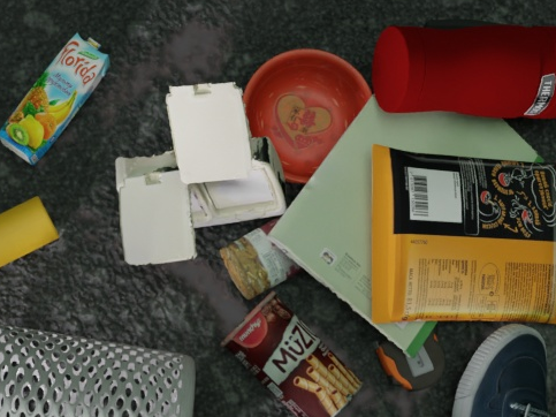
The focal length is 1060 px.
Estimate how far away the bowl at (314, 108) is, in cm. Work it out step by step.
Edge pixels: (361, 75), (284, 179)
Physical size ≈ 12.4 cm
Apparent size = √((361 - 284)² + (179 - 75)²) = 129 px
Distance = focal length · physical size / apparent size = 1060 · 12.4 / 129 = 101.9 cm
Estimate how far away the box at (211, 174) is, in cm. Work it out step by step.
Edge pixels: (190, 85), (190, 260)
Physical size ≈ 14.9 cm
Apparent size = 260 - 85 = 175 px
Distance = focal length · physical size / apparent size = 1060 · 14.9 / 175 = 90.3 cm
